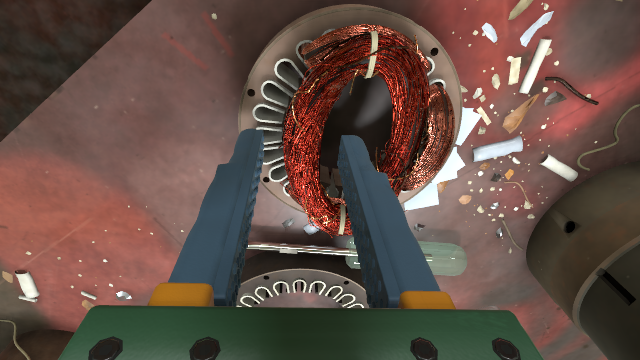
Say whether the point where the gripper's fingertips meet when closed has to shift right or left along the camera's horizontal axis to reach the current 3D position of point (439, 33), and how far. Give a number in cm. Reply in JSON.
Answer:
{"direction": "right", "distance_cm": 8.0}

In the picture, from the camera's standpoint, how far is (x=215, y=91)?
206 millimetres

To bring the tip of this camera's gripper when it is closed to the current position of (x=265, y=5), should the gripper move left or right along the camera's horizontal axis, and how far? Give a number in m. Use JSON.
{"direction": "left", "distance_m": 0.021}

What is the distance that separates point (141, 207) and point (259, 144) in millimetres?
152

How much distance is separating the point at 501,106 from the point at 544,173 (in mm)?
73

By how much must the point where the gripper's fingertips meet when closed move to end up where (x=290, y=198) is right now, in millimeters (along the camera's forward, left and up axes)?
(42, 9, -28)

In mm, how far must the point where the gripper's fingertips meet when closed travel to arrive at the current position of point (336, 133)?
64

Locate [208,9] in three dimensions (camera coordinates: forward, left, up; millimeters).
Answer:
(183, 62, 95)

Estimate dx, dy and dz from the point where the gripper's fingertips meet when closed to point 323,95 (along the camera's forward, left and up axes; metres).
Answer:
(-0.016, -0.011, 0.022)

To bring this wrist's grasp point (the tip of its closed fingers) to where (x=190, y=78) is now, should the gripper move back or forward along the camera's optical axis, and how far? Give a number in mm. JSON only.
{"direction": "forward", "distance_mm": 34}

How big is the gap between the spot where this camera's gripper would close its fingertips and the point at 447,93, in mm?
82

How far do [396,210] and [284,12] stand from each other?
137 mm

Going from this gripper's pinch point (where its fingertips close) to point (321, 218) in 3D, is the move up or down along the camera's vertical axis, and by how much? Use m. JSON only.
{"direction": "down", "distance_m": 0.038}

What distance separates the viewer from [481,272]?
306mm

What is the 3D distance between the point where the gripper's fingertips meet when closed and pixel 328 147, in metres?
0.066

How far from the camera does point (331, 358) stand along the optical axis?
0.054 m

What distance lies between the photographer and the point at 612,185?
0.793 ft

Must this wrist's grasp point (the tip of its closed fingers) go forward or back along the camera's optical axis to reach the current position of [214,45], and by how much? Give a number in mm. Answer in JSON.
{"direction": "forward", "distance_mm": 25}

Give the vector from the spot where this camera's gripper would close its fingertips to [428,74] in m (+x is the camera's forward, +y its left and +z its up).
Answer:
(0.003, -0.066, 0.038)

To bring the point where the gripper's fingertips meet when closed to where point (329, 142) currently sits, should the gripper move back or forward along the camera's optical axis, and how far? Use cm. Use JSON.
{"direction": "forward", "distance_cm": 6.2}
